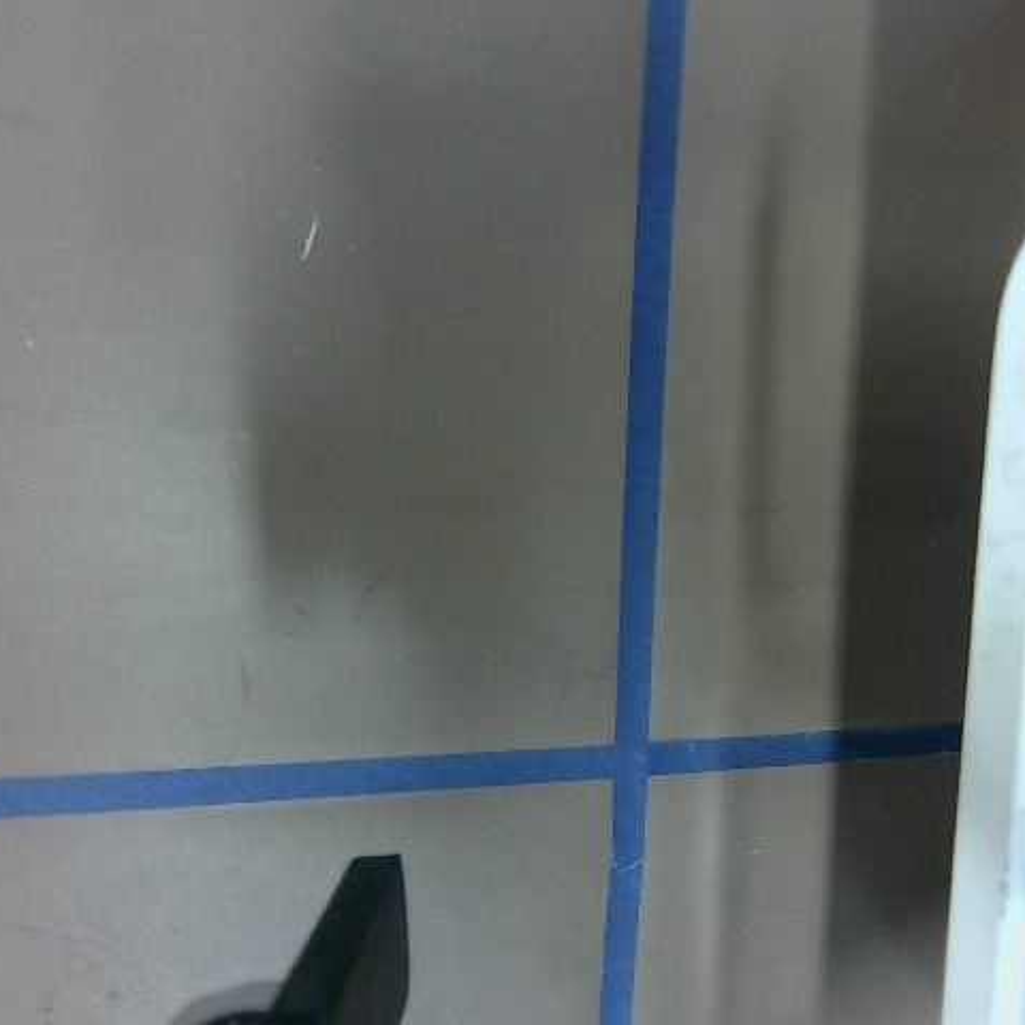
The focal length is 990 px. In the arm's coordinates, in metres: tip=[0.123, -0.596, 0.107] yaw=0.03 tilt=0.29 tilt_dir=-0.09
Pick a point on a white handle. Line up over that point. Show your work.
White handle: at (1023, 598)
Where the gripper would land: (555, 674)
Gap right in the picture: about 0.037 m
Gap up in the picture: about 0.048 m
Picture right, in the arm's axes = (cos(yaw), sin(yaw)) = (cos(0.03), sin(0.03)) = (1.000, 0.030)
Picture up, in the arm's axes = (-sin(yaw), cos(yaw)) = (-0.030, 1.000)
Move = gap right * picture right + gap up * picture up = 0.037 * (1.000, 0.030) + 0.048 * (-0.030, 1.000) = (0.036, 0.049) m
Goal = tip + move = (0.123, -0.596) + (0.036, 0.049) = (0.159, -0.547) m
Distance to move = sqrt(0.036^2 + 0.049^2) = 0.061 m
Lined up before moving (within 0.02 m)? 0.061 >= 0.02, so no
